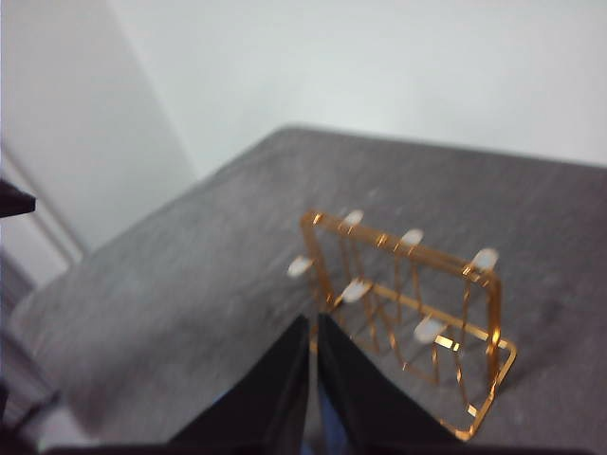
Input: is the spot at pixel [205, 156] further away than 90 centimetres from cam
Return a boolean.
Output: true
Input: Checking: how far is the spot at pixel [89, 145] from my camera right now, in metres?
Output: It's about 1.410 metres away.
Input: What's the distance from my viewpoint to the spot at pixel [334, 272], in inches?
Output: 26.1 inches or so.
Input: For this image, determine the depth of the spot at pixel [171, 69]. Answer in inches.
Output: Close to 54.3 inches.
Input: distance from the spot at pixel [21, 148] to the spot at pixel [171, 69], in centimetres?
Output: Approximately 51.1 centimetres.
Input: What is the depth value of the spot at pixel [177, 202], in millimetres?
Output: The spot at pixel [177, 202] sits about 971 millimetres away.
